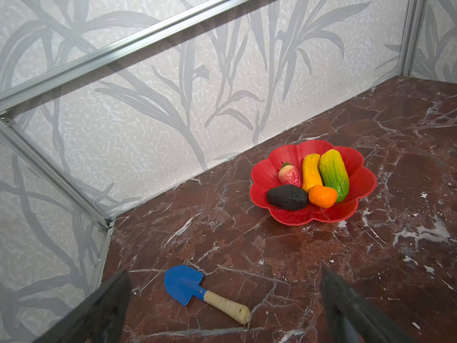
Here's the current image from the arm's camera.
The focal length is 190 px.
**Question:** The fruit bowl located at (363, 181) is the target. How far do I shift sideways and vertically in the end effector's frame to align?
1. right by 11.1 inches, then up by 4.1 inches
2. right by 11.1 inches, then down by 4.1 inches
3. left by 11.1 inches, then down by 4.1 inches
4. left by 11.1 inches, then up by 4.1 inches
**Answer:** 2

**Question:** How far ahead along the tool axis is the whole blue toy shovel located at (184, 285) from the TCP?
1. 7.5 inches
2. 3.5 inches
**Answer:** 1

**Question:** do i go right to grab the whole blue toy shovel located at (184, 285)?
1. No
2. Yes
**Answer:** 1

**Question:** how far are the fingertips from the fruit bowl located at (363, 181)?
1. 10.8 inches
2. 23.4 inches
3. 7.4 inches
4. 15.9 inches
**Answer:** 4

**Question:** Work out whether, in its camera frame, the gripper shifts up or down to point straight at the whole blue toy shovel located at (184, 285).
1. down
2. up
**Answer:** 1

